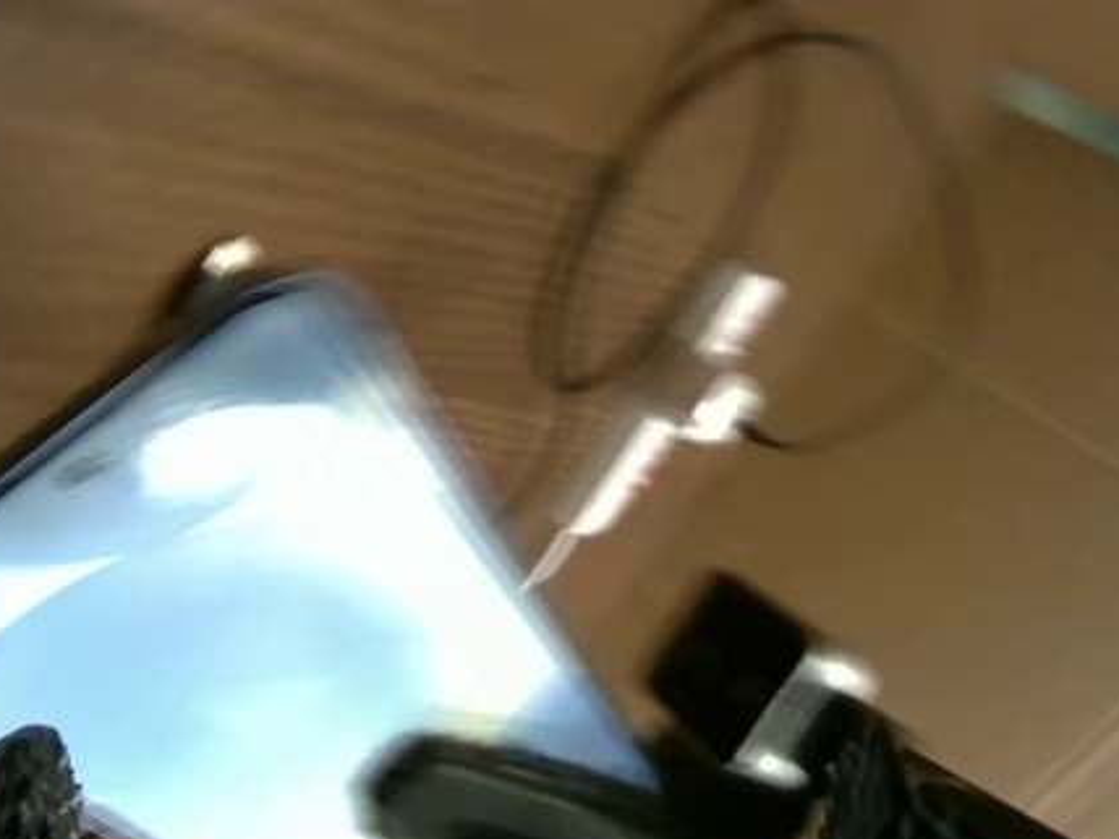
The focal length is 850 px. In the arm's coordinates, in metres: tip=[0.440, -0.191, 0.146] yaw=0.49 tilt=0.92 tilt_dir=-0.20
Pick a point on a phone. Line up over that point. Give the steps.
Phone: at (207, 589)
Where the gripper would land: (214, 517)
Gap right in the picture ≈ -0.005 m
Gap up in the picture ≈ -0.010 m
Picture right, in the arm's axes = (cos(yaw), sin(yaw)) = (cos(0.49), sin(0.49)) = (0.882, 0.471)
Picture up, in the arm's axes = (-sin(yaw), cos(yaw)) = (-0.471, 0.882)
Move = gap right × picture right + gap up × picture up = -0.005 × (0.882, 0.471) + (-0.010) × (-0.471, 0.882) = (0.000, -0.011) m
Target = tip + move = (0.440, -0.191) + (0.000, -0.011) = (0.440, -0.202) m
Length of the move = √(0.000² + (-0.011)²) = 0.011 m
Lined up before the move (within 0.02 m)? 0.011 < 0.02, so yes
